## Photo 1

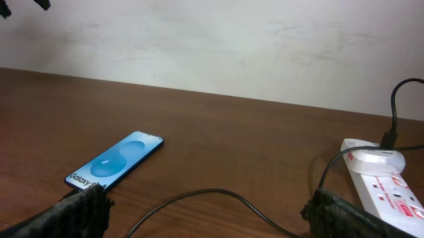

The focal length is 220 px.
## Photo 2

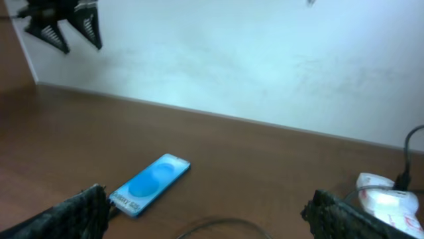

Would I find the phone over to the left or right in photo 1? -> left
